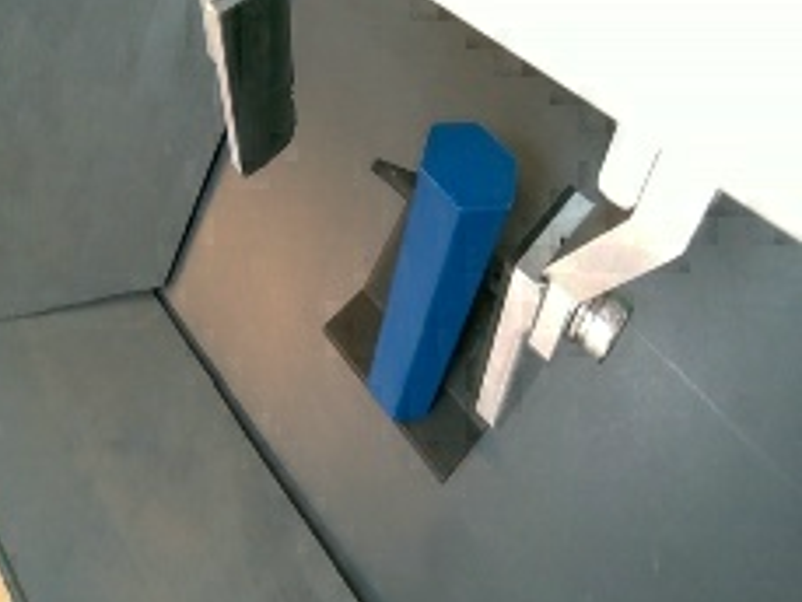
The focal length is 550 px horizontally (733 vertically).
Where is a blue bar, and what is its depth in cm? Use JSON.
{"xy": [464, 197], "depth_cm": 25.0}
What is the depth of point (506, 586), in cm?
38.4
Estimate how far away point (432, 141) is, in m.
0.264
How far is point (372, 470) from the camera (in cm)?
43.2
